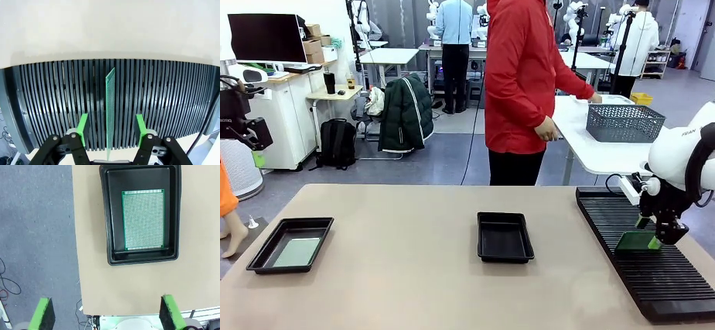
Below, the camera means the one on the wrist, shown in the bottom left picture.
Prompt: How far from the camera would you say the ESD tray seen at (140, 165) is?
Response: around 313 millimetres

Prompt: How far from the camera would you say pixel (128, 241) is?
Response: around 397 millimetres

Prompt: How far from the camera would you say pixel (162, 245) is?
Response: around 402 millimetres

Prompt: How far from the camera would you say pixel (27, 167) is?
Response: around 1125 millimetres

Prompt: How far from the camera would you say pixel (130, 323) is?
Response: around 651 millimetres

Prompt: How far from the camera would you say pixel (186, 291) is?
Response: around 459 millimetres

